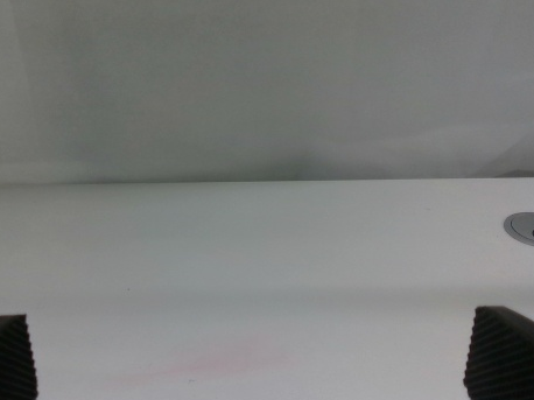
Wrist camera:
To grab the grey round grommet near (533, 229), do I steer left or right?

right

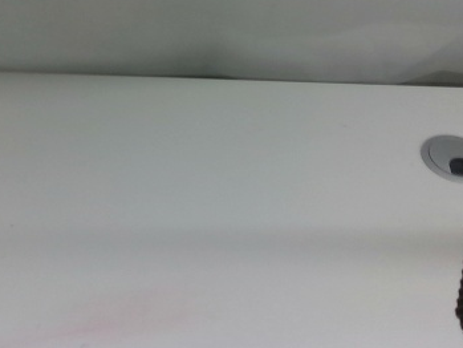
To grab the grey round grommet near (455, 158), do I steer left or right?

right

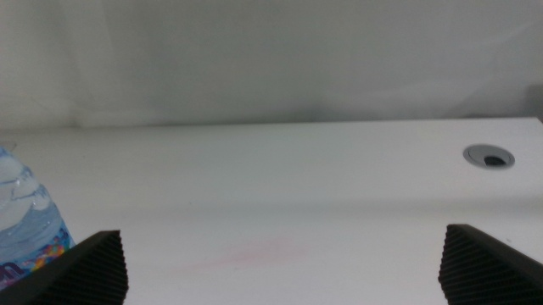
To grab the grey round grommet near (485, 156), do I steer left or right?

right

